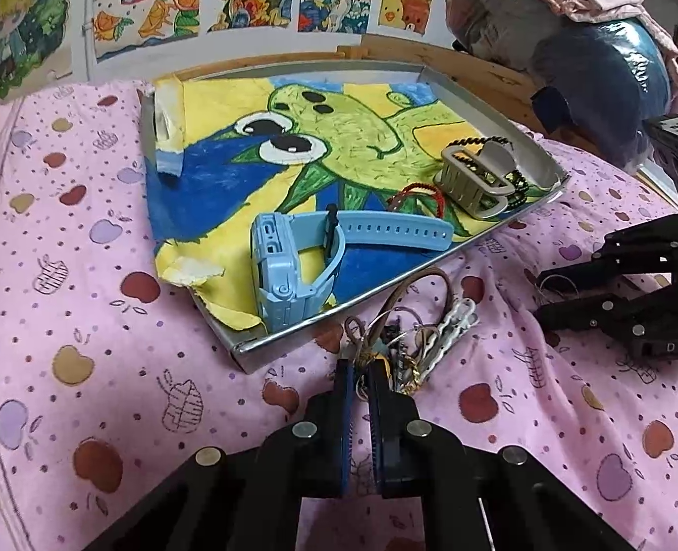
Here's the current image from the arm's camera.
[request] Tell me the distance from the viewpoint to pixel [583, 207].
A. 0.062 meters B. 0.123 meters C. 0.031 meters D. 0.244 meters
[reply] D
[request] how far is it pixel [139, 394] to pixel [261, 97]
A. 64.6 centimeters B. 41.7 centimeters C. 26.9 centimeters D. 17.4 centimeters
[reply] C
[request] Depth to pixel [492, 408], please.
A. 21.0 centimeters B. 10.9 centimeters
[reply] B
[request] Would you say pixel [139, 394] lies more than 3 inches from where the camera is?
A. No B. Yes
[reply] B
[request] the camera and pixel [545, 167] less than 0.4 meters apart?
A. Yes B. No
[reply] A
